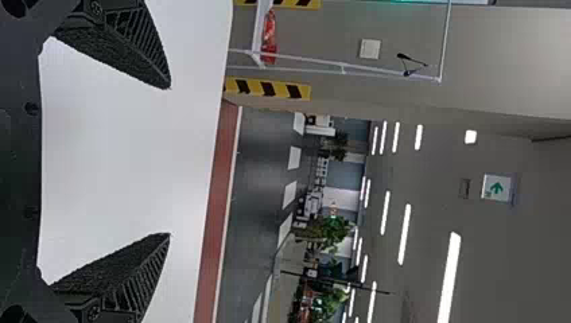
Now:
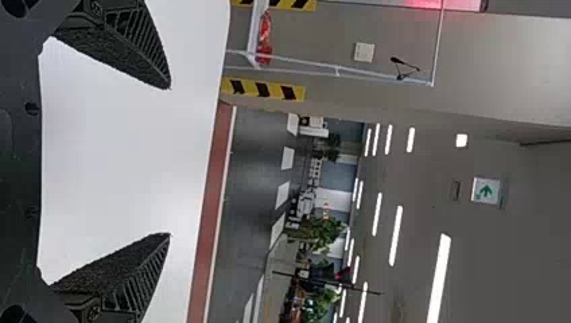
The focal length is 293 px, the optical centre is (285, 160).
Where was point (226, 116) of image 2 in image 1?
[232, 116]
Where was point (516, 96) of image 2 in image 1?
[527, 90]
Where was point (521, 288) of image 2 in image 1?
[535, 287]
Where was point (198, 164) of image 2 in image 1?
[203, 163]
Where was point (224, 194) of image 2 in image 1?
[231, 194]
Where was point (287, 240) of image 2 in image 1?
[295, 239]
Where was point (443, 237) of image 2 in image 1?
[453, 236]
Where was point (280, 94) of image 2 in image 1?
[286, 93]
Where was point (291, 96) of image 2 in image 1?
[297, 94]
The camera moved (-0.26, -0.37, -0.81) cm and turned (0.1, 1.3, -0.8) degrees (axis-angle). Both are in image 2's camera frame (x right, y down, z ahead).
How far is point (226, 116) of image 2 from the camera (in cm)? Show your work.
In image 1: (232, 116)
Lens distortion: small
Without the rotation = (232, 116) rotated by (-0.1, -1.3, 0.8) degrees = (226, 116)
Shift in x = 226 - 226 = 0 px, too small to triangulate
Depth by eye ~ 293.0 cm
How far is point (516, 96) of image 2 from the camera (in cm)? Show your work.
In image 1: (527, 90)
Lens distortion: small
Without the rotation = (527, 90) rotated by (-0.1, -1.3, 0.8) degrees = (517, 95)
Shift in x = 517 - 516 = 1 px, too small to triangulate
Depth by eye ~ 181.4 cm
